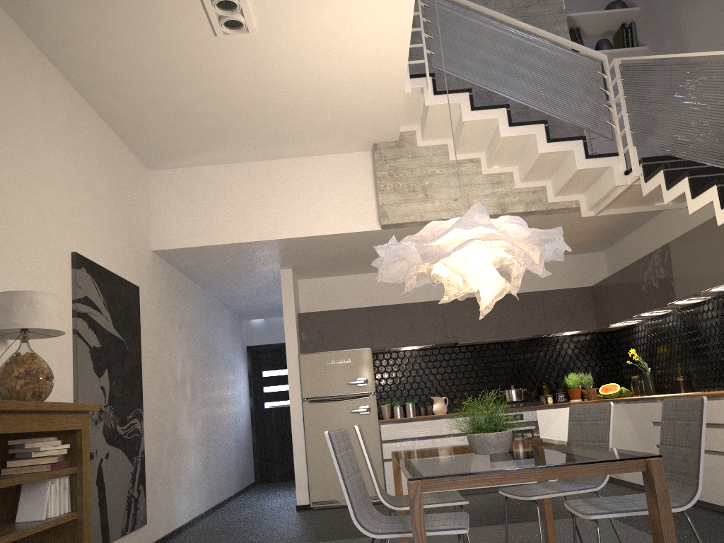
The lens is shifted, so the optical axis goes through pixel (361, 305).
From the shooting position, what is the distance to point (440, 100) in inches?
206

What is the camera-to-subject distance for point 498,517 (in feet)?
17.6

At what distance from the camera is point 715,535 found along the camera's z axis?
13.2ft

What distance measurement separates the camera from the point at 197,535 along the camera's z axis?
232 inches

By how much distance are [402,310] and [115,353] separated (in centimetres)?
358

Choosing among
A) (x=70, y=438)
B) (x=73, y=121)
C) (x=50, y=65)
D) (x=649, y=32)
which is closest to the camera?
(x=70, y=438)

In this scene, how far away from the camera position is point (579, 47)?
5.23 metres

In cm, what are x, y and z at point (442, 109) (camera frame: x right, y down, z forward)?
(70, -171, 545)

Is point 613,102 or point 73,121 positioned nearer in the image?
point 73,121

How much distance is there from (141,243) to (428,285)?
11.8 feet

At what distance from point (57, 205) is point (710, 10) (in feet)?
17.7

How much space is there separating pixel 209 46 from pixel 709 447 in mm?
4704

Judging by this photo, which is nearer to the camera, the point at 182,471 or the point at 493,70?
the point at 493,70

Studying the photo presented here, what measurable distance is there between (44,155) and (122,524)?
2722 millimetres

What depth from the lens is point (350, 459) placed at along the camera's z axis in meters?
3.07

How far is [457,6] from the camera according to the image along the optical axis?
5.32 m

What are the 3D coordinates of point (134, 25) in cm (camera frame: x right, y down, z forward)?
(-145, -179, 400)

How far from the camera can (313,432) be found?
694cm

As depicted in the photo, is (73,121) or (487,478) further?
(73,121)

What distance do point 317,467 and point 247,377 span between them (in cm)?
394

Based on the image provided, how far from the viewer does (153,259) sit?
613 cm

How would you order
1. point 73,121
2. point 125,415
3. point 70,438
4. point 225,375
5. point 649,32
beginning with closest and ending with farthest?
point 70,438, point 73,121, point 125,415, point 649,32, point 225,375

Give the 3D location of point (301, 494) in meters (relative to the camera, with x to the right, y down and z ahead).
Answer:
(-0.67, 2.08, 6.90)
